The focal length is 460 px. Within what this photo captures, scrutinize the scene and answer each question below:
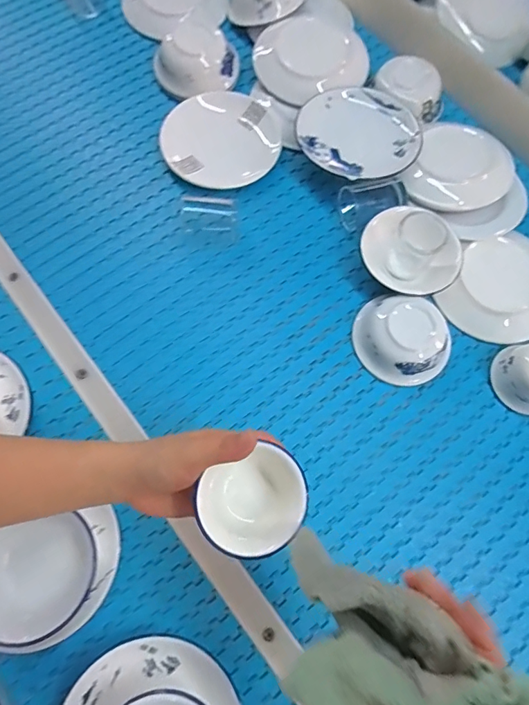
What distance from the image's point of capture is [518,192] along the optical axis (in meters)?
0.56

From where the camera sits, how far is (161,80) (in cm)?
63.3

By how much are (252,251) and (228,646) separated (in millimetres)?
418

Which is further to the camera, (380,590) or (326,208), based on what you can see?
(326,208)

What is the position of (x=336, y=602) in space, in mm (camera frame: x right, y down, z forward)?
(40, 137, 252)

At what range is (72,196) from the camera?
57.9 centimetres

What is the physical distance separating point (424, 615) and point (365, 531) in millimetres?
225

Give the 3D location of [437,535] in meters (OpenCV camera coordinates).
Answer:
(0.174, 0.184, 0.460)

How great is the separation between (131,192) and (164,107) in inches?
5.69

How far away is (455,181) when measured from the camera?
560 millimetres

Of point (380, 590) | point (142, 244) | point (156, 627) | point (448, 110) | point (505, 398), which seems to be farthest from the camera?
point (448, 110)

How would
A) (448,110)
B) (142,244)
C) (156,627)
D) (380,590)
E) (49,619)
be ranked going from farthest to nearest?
1. (448,110)
2. (142,244)
3. (156,627)
4. (49,619)
5. (380,590)

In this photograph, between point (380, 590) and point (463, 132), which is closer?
point (380, 590)

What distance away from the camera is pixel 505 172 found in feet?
1.83

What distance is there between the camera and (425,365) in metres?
0.49

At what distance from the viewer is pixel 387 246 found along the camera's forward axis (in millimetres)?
548

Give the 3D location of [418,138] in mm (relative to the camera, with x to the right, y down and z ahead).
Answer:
(192, -267, 571)

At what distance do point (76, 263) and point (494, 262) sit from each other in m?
0.49

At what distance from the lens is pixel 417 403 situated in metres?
0.50

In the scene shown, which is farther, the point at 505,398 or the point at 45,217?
the point at 45,217

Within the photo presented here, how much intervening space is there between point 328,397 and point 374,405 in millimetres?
51

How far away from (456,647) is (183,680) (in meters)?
0.28

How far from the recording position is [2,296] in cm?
52.9
